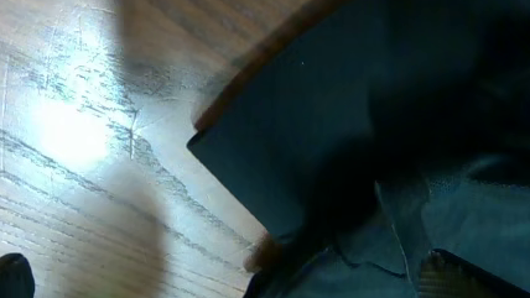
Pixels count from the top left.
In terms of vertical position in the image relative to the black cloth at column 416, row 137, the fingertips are further down.
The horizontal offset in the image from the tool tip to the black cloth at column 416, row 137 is 3.3 inches right.
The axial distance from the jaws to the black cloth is 3.4 inches.
